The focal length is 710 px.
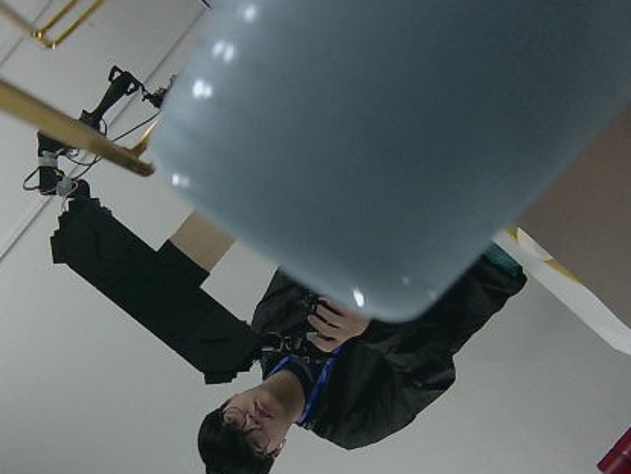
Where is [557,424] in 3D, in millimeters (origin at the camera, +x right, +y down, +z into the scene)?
(902, 703, 2666)

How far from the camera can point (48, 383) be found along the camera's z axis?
250.9 centimetres

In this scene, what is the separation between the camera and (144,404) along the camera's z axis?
100.05 inches

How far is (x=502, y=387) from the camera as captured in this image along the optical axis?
8.670 ft

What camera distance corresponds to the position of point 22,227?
2.475m

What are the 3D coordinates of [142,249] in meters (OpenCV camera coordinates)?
(-0.309, 0.022, 1.252)

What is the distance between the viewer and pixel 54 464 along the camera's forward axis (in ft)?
8.253

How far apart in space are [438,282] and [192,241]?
113.8cm

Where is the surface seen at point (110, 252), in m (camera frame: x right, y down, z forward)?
(-0.365, 0.027, 1.244)

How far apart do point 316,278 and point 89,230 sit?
1163 mm

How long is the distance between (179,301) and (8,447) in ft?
5.422

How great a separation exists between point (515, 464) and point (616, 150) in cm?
248.9

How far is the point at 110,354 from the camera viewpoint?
2530 millimetres

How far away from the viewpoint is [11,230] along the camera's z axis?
97.39 inches

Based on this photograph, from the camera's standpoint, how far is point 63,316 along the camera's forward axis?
2.512 meters

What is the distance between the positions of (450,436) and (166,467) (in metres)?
1.059

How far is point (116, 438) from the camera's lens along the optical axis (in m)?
2.534
